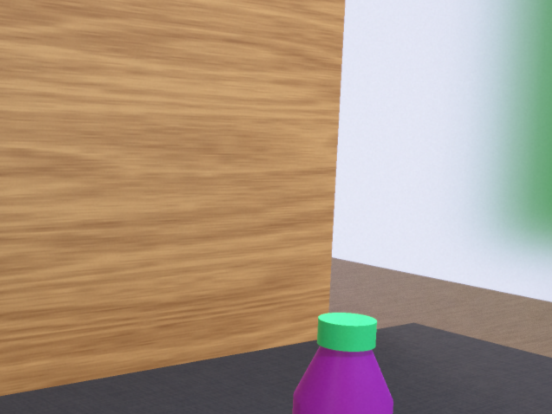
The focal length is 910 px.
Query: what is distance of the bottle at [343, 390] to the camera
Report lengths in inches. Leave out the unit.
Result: 17.8
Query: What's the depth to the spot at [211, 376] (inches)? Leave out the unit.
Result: 32.5
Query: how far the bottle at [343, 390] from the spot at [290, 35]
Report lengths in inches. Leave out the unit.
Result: 28.8
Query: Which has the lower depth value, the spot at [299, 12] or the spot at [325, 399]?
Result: spot at [325, 399]
